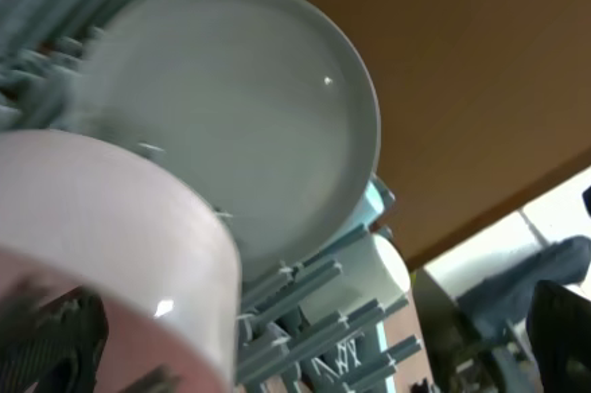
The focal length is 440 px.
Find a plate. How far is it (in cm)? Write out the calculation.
Location: (228, 84)
Edges: (128, 8), (355, 208)
Size in the image = sqrt((355 - 128)^2 + (208 - 8)^2) = 303 px
Physical size ≈ 17.6 cm
Depth = focal length * physical size / size in the image = 440 * 17.6 / 303 = 25.6 cm
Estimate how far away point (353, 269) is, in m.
0.356
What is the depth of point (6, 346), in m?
0.067
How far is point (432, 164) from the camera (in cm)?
75.8
